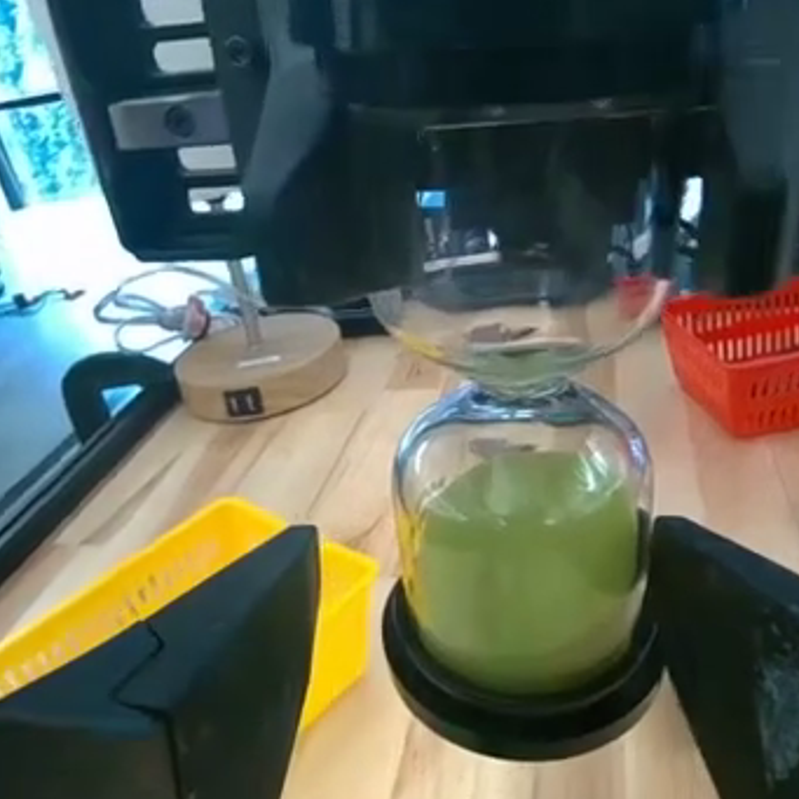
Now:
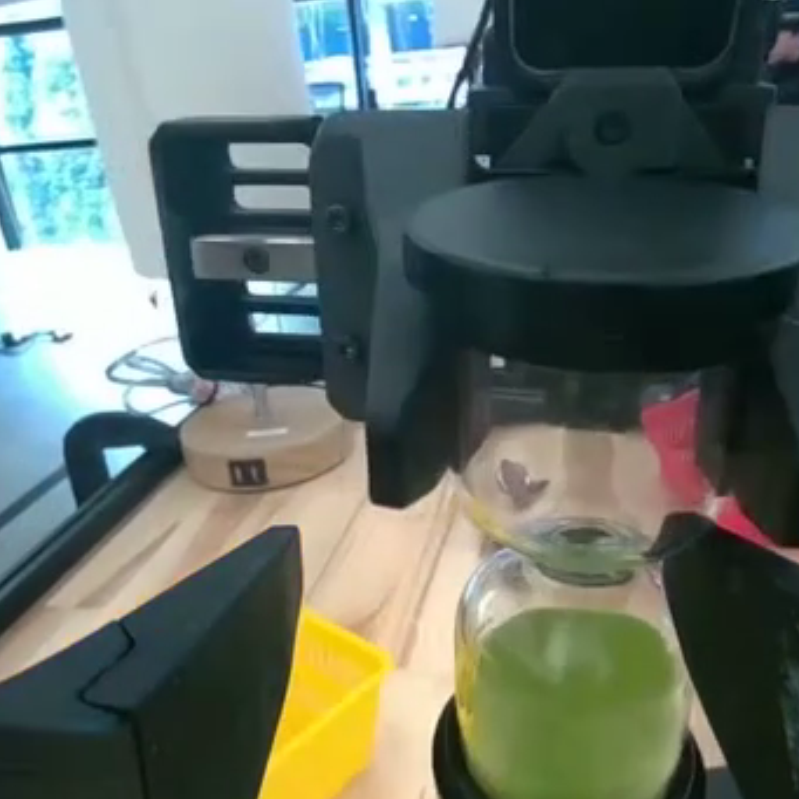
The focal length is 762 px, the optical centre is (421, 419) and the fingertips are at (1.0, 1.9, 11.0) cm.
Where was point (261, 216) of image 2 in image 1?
[183, 77]
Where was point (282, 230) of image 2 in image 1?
[204, 88]
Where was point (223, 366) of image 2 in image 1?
[157, 246]
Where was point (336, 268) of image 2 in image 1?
[242, 104]
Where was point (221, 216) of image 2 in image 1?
[140, 81]
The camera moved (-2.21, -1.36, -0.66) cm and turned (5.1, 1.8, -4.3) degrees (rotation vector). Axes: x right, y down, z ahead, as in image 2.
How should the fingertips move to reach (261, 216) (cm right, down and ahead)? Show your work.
In image 1: (183, 77)
Lens distortion: small
Corrected for the turn = (183, 77) rotated by (-5.1, -1.8, 4.3) degrees = (189, 136)
Shift in y = 136 - 216 = -80 px
Pixels from centre = 136 - 419 = -283 px
Depth = (focal length * move down - pixels from centre * move ahead) / shift = (762 * (-1.36) - (-283) * (-0.66)) / (-80) = (-1036.32 - 186.78) / (-80) = -1223.1 / (-80) = 15.3 cm
Right of the camera = (x - centre x) * depth / focal length = (261 - 421) * 15.3 / 762 = -3.2 cm
Down from the camera = (y - centre y) * depth / focal length = (216 - 419) * 15.3 / 762 = -4.1 cm
Offset = (right, down, depth) - fingertips = (-3.2, -4.1, 15.3) - (1.0, 1.9, 11.0) = (-4.2, -6.0, 4.3) cm
Between the fingers? no
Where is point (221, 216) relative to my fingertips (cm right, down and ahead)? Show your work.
In image 1: (140, 81)
Lens distortion: small
Corrected for the turn = (140, 81) rotated by (-5.1, -1.8, 4.3) degrees = (146, 136)
Shift in y = 136 - 216 = -80 px
Pixels from centre = 136 - 419 = -283 px
Depth = (focal length * move down - pixels from centre * move ahead) / shift = (762 * (-1.36) - (-283) * (-0.66)) / (-80) = (-1036.32 - 186.78) / (-80) = -1223.1 / (-80) = 15.3 cm
Right of the camera = (x - centre x) * depth / focal length = (221 - 421) * 15.3 / 762 = -4.0 cm
Down from the camera = (y - centre y) * depth / focal length = (216 - 419) * 15.3 / 762 = -4.1 cm
Offset = (right, down, depth) - fingertips = (-4.0, -4.1, 15.3) - (1.0, 1.9, 11.0) = (-5.0, -6.0, 4.3) cm
Between the fingers? no
